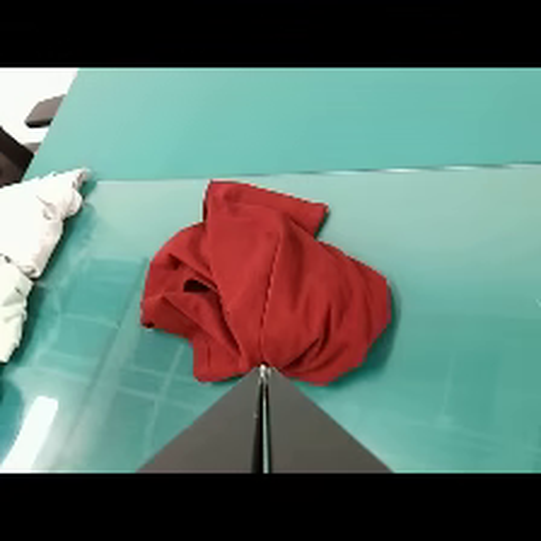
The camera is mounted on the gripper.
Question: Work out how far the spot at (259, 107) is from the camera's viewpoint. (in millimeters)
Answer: The spot at (259, 107) sits about 830 millimeters away.

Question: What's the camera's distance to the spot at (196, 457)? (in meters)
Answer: Approximately 0.110 meters.

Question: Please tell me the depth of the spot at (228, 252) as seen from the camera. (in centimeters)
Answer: I'd estimate 60.7 centimeters.

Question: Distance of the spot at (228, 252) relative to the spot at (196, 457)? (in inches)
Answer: 19.9 inches or so.

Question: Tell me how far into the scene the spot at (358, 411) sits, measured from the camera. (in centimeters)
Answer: It's 53.2 centimeters away.

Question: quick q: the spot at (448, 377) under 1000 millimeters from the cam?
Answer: Yes.

